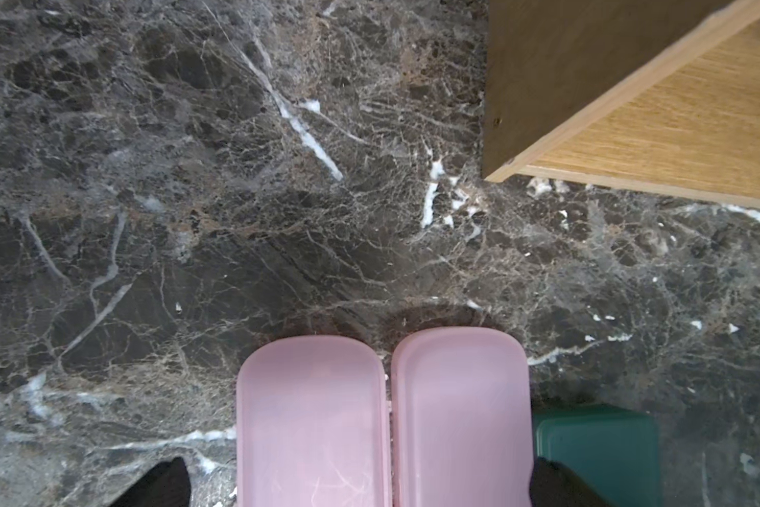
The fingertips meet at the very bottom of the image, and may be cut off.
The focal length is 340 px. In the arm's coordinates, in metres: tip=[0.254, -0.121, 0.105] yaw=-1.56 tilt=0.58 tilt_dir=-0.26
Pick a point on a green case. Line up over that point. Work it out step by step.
Green case: at (597, 438)
Where the gripper would land: (339, 407)
Error right in the picture ≈ 0.135 m
Error up in the picture ≈ -0.018 m
Picture right, in the arm's axes = (cos(yaw), sin(yaw)) = (cos(-1.56), sin(-1.56)) = (0.011, -1.000)
Picture up, in the arm's axes = (-sin(yaw), cos(yaw)) = (1.000, 0.011)
Move = error right × picture right + error up × picture up = 0.135 × (0.011, -1.000) + (-0.018) × (1.000, 0.011) = (-0.017, -0.135) m
Target = tip + move = (0.254, -0.121) + (-0.017, -0.135) = (0.237, -0.256) m
Length of the move = √((-0.017)² + (-0.135)²) = 0.136 m
Lined up before the move (within 0.02 m)? 0.136 ≥ 0.02, so no
